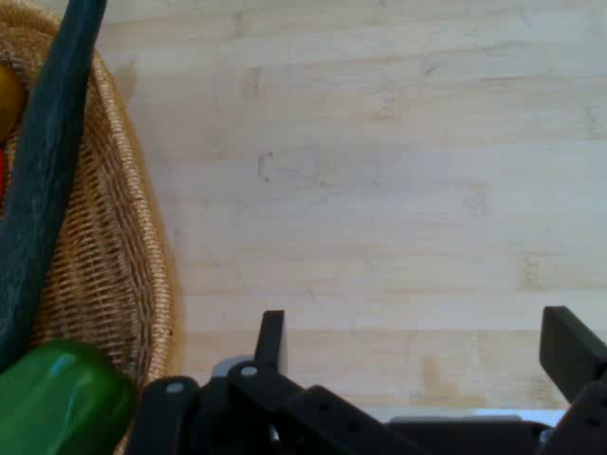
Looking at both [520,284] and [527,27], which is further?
[527,27]

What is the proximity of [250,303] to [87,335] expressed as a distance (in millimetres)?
111

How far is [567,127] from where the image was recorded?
0.38 metres

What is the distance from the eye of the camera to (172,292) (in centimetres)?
31.9

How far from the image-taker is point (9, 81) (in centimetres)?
40.6

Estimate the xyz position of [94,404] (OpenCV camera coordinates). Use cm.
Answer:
(-11.5, 9.8, 31.9)

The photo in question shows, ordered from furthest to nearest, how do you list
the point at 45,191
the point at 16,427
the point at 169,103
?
the point at 169,103
the point at 45,191
the point at 16,427

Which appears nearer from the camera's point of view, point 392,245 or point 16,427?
point 16,427

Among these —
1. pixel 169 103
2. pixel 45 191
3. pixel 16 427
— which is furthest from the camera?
pixel 169 103

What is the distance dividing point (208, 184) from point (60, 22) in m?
0.14

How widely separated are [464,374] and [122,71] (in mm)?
333

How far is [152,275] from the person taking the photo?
0.32m

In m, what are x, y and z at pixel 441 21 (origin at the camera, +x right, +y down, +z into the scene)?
(0.098, -0.148, 0.414)

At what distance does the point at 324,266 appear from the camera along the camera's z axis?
0.38 m

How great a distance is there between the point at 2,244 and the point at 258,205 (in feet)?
0.52

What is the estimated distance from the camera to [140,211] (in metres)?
0.33

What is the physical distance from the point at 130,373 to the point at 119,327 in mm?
31

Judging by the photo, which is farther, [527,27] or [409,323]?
[527,27]

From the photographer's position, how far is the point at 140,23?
1.500ft

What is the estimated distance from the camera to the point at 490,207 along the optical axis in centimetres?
37.6

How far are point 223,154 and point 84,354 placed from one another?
6.45 inches

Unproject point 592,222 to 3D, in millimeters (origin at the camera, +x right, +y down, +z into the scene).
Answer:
(181, -3, 364)

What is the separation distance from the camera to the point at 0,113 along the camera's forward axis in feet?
1.34
